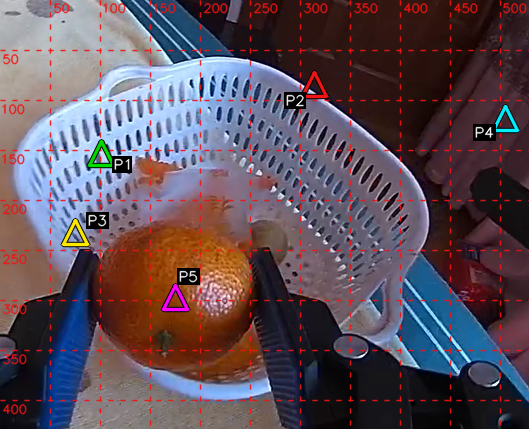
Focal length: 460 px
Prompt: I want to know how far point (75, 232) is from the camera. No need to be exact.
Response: About 23 centimetres

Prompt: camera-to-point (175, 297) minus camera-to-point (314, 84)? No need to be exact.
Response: About -147 centimetres

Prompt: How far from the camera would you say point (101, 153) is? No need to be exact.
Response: About 23 centimetres

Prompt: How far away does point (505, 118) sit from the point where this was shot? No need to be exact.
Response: About 118 centimetres

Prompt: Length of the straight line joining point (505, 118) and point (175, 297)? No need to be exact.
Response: About 133 centimetres

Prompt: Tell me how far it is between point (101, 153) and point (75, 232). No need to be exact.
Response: About 5 centimetres

